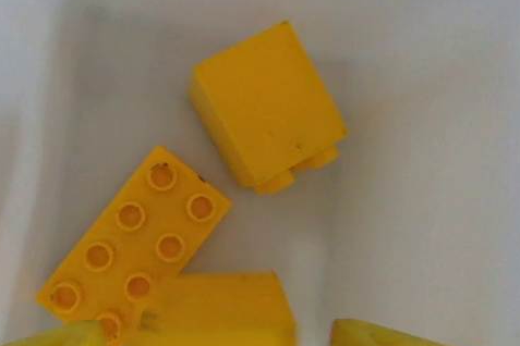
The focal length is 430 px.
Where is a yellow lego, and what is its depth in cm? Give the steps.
Location: (161, 215)
Endpoints: (95, 221), (166, 275)
Apparent size = sqrt((166 - 95)^2 + (275 - 221)^2) = 89 px
Actual size: about 2.9 cm
Distance from the camera = focal length * actual size / apparent size = 430 * 2.9 / 89 = 14.0 cm
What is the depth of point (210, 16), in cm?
14.6
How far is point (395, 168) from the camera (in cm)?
15.1
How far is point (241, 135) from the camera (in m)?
0.123
